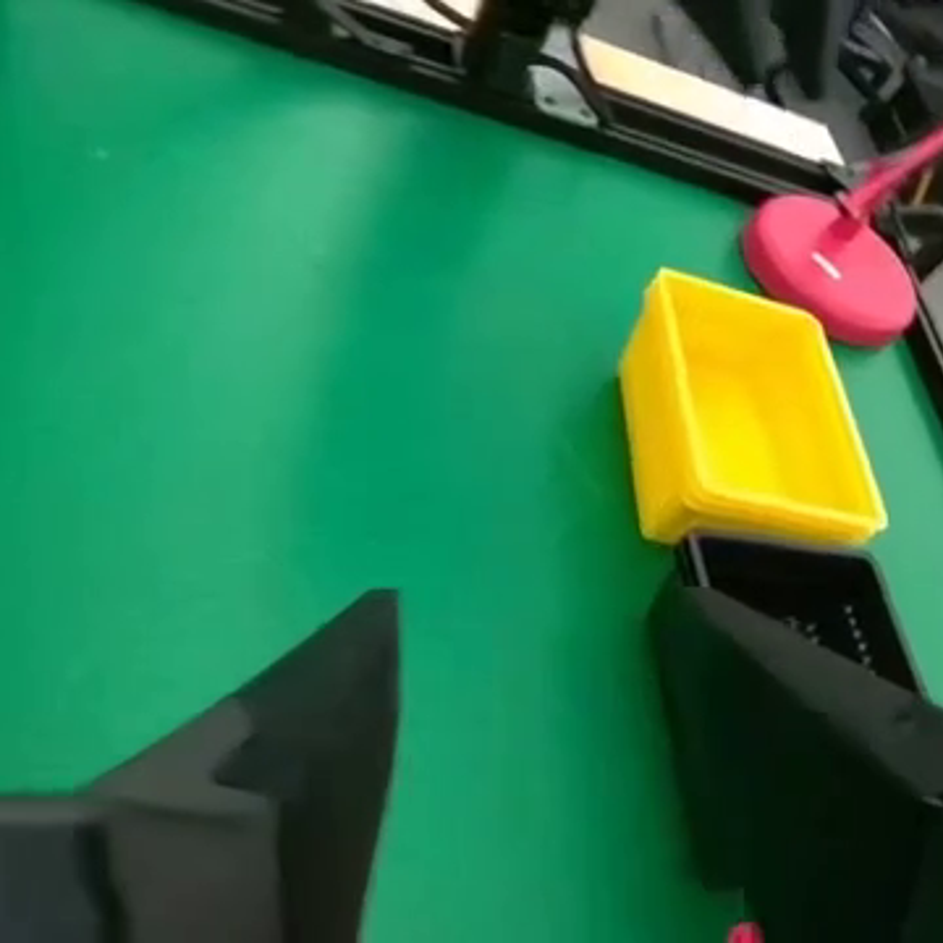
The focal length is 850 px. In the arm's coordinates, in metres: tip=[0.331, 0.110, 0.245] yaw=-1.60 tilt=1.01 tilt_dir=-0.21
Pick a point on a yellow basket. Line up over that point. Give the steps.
Yellow basket: at (750, 462)
Going straight down, the gripper lands at: (296, 913)
Offset right in the image ≈ 0.235 m
Offset up in the image ≈ 0.245 m
Image right, in the arm's axes = (cos(yaw), sin(yaw)) = (cos(-1.60), sin(-1.60)) = (-0.029, -1.000)
Image up, in the arm's axes = (-sin(yaw), cos(yaw)) = (1.000, -0.029)
Move = offset right × image right + offset up × image up = 0.235 × (-0.029, -1.000) + 0.245 × (1.000, -0.029) = (0.238, -0.242) m
New position = tip + move = (0.331, 0.110) + (0.238, -0.242) = (0.569, -0.132) m
Length of the move = √(0.238² + (-0.242)²) = 0.339 m
Lined up to begin with (within 0.02 m)? 0.339 ≥ 0.02, so no
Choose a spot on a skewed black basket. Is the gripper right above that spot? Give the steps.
Skewed black basket: at (813, 588)
Going straight down, the gripper lands at: (296, 913)
Offset right in the image ≈ 0.239 m
Offset up in the image ≈ 0.153 m
Image right, in the arm's axes = (cos(yaw), sin(yaw)) = (cos(-1.60), sin(-1.60)) = (-0.029, -1.000)
Image up, in the arm's axes = (-sin(yaw), cos(yaw)) = (1.000, -0.029)
Move = offset right × image right + offset up × image up = 0.239 × (-0.029, -1.000) + 0.153 × (1.000, -0.029) = (0.146, -0.243) m
New position = tip + move = (0.331, 0.110) + (0.146, -0.243) = (0.477, -0.133) m
Length of the move = √(0.146² + (-0.243)²) = 0.283 m
Lined up (within 0.02 m)? 0.283 ≥ 0.02, so no
